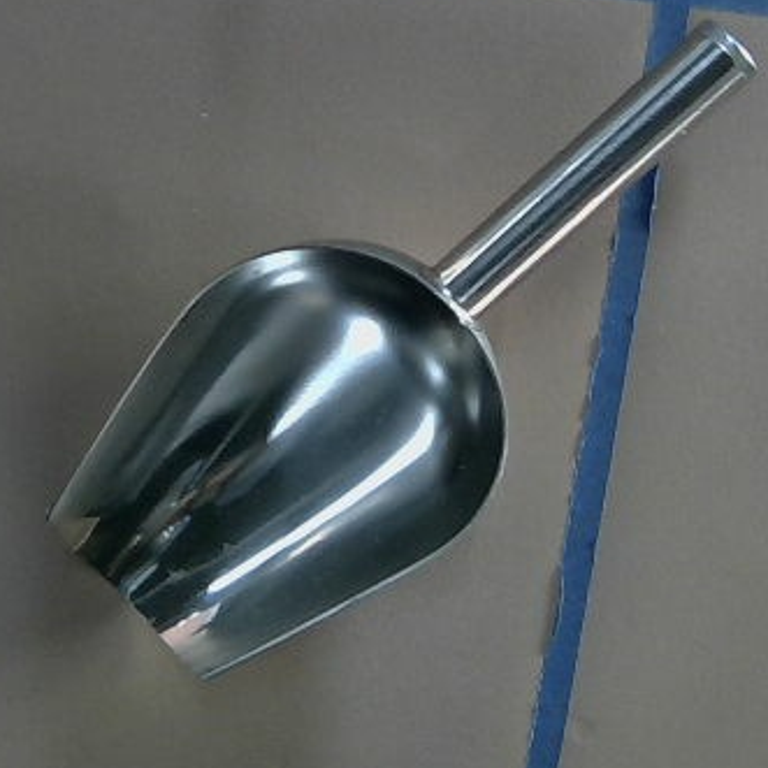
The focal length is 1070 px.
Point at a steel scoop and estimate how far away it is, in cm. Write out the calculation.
Pixel: (307, 437)
Edge pixels: (136, 607), (716, 26)
Size in the image = sqrt((716 - 136)^2 + (607 - 26)^2) = 821 px
Physical size ≈ 23.3 cm
Depth = focal length * physical size / size in the image = 1070 * 23.3 / 821 = 30.4 cm
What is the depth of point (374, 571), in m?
0.31
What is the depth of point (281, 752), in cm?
34.5
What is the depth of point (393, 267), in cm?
28.5
